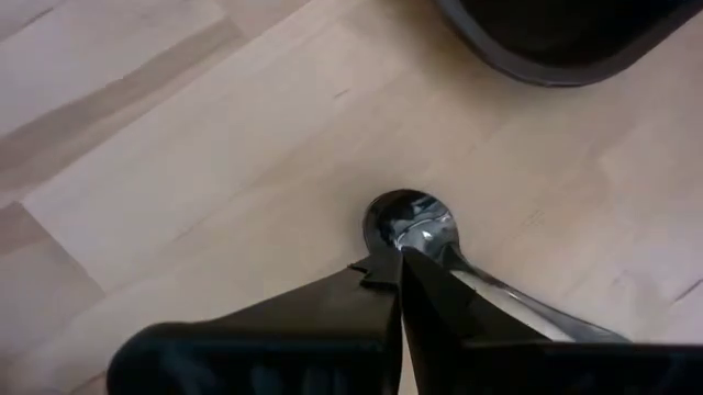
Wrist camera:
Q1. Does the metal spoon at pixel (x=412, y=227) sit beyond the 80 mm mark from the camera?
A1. yes

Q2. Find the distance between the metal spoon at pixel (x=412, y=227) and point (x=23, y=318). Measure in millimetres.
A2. 154 mm

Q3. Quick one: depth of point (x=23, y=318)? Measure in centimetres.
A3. 13.3 cm

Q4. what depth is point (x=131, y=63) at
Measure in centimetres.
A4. 13.6 cm

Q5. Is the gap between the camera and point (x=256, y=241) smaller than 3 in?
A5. no

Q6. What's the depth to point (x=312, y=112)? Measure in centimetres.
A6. 15.3 cm

